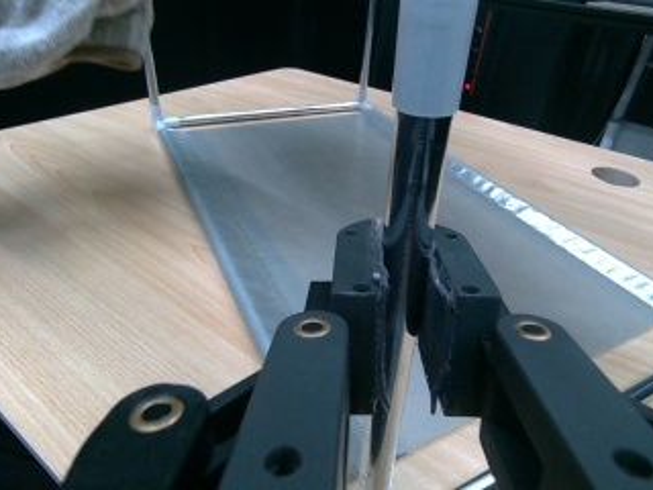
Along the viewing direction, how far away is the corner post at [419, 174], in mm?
84 millimeters
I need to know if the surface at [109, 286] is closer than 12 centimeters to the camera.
No
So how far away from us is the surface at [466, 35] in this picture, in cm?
7 centimeters
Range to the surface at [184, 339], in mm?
252 millimeters
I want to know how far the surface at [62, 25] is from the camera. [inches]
11 inches
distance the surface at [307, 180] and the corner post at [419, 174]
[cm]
34 centimeters
